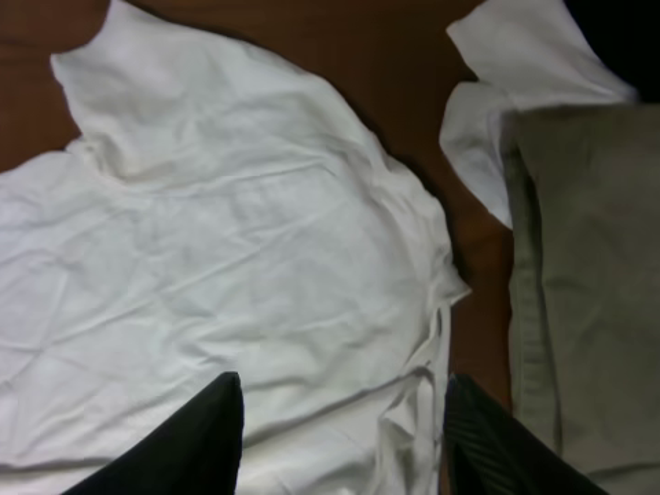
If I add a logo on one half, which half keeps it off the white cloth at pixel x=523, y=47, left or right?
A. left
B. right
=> A
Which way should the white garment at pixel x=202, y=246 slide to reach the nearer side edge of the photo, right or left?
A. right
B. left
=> B
